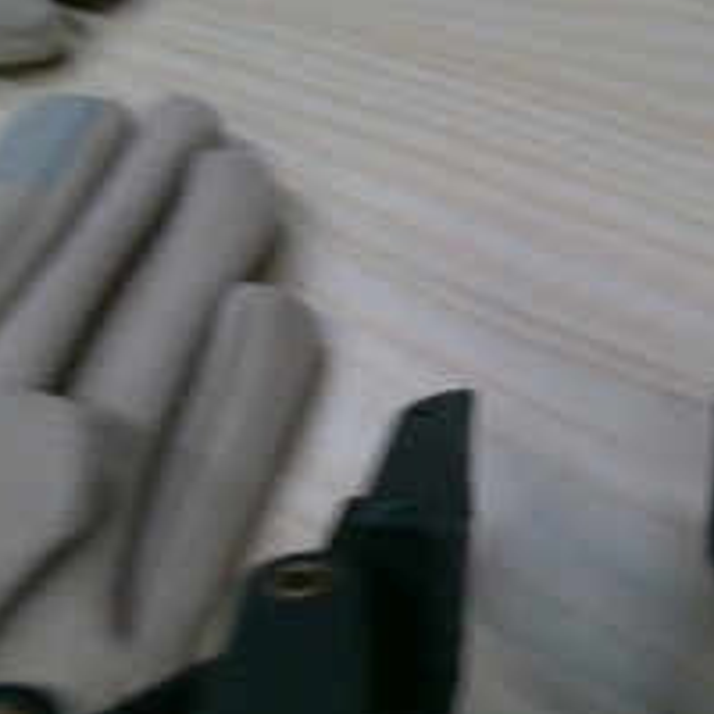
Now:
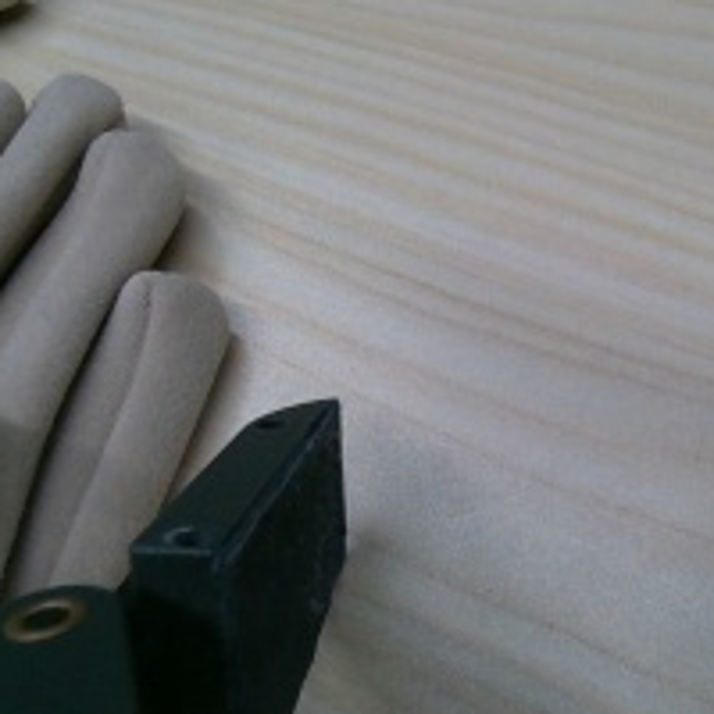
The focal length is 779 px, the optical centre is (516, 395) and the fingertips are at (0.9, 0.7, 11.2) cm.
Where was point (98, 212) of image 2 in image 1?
[202, 227]
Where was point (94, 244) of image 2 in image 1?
[199, 258]
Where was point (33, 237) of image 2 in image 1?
[141, 248]
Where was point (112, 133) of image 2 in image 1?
[210, 151]
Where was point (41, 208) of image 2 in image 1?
[149, 221]
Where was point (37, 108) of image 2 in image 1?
[149, 129]
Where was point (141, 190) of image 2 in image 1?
[240, 208]
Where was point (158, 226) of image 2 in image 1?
[255, 241]
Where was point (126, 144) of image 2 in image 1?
[225, 163]
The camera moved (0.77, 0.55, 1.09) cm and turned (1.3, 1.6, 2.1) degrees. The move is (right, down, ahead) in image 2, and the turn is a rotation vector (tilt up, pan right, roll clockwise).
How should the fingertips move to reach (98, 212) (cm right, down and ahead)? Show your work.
Same point in image 1: (202, 227)
Lens distortion: small
With the camera's turn undone = (202, 227) rotated by (-1.3, -1.6, -2.1) degrees = (172, 256)
Parallax in x = 172 − 98 = 74 px
Pixels from centre = 172 − 516 = -344 px
Depth = (focal length × move right − pixels from centre × move ahead) / parallax = (779 × 0.77 − (-344) × 1.09) / 74 = (599.83 − (-374.96)) / 74 = 974.79 / 74 = 13.2 cm
Right of the camera = (x − centre x) × depth / focal length = (98 − 516) × 13.2 / 779 = -7.1 cm
Down from the camera = (y − centre y) × depth / focal length = (212 − 395) × 13.2 / 779 = -3.1 cm
From the fingertips = (right, down, depth) − fingertips = (-7.1, -3.1, 13.2) − (0.9, 0.7, 11.2) = (-8.0, -3.8, 2.0) cm
Between the fingers? no
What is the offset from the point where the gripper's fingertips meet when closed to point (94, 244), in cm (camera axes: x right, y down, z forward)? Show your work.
Same point in image 1: (199, 258)
Lens distortion: small
With the camera's turn undone = (199, 258) rotated by (-1.3, -1.6, -2.1) degrees = (170, 287)
Parallax in x = 170 − 94 = 76 px
Pixels from centre = 170 − 516 = -346 px
Depth = (focal length × move right − pixels from centre × move ahead) / parallax = (779 × 0.77 − (-346) × 1.09) / 76 = (599.83 − (-377.14)) / 76 = 976.97 / 76 = 12.9 cm
Right of the camera = (x − centre x) × depth / focal length = (94 − 516) × 12.9 / 779 = -7.0 cm
Down from the camera = (y − centre y) × depth / focal length = (244 − 395) × 12.9 / 779 = -2.5 cm
From the fingertips = (right, down, depth) − fingertips = (-7.0, -2.5, 12.9) − (0.9, 0.7, 11.2) = (-7.9, -3.2, 1.7) cm
Between the fingers? no
